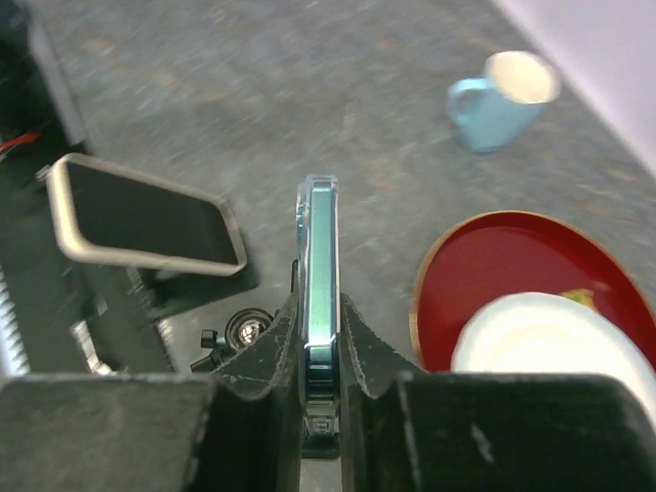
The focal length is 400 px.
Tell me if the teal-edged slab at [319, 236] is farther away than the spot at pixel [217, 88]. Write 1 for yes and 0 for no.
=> 0
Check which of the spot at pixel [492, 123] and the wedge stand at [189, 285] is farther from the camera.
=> Farther: the spot at pixel [492, 123]
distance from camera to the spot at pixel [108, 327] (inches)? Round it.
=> Roughly 15 in from the viewpoint.
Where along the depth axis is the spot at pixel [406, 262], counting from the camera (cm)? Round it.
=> It's 47 cm away.
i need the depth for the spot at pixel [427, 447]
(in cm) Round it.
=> 3 cm.
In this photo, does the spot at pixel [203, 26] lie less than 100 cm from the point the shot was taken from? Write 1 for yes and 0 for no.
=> 1
